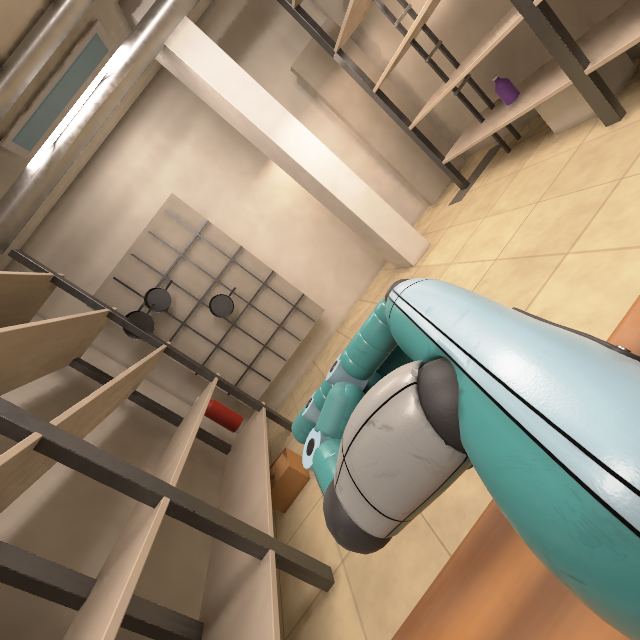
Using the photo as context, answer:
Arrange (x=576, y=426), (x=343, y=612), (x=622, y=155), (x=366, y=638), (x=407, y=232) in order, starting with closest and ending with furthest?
(x=576, y=426) < (x=366, y=638) < (x=343, y=612) < (x=622, y=155) < (x=407, y=232)

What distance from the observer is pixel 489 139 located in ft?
10.440

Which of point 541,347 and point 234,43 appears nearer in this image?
point 541,347

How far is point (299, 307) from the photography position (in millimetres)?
3294

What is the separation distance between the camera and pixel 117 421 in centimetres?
241.9

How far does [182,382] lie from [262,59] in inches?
136.90

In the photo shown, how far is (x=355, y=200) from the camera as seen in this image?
2.669m

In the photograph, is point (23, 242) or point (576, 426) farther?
point (23, 242)

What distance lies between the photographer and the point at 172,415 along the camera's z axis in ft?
8.563

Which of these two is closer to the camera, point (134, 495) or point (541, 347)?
point (541, 347)

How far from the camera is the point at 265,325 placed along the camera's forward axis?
324.5 centimetres

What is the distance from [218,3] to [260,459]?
416.2 centimetres

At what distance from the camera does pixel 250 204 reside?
10.667 feet

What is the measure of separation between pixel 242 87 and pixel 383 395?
9.862 ft

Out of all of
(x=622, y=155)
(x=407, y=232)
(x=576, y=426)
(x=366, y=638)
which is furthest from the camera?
(x=407, y=232)

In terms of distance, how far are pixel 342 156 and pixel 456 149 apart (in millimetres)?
1199

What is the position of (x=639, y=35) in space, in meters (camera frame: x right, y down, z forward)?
(1.474, -1.313, 1.403)

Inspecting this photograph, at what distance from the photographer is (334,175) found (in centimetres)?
260.6

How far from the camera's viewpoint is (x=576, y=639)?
18.0 centimetres

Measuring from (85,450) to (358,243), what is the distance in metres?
3.076

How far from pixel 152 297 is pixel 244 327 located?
0.910 meters

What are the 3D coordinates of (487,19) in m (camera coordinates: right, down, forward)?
(1.273, -2.285, 2.311)

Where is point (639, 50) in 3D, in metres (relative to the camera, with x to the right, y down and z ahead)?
(2.041, -1.722, 1.942)
